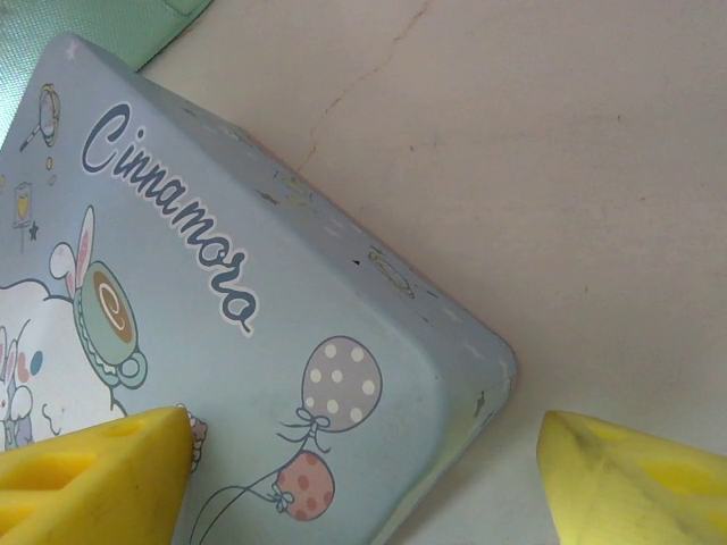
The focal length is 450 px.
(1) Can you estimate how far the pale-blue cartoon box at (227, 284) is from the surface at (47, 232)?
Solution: approx. 3.1 inches
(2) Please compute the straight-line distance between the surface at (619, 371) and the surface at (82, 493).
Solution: approx. 4.9 inches
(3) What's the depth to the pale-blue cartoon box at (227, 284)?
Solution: approx. 3.7 inches
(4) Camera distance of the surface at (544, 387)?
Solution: approx. 5.1 inches
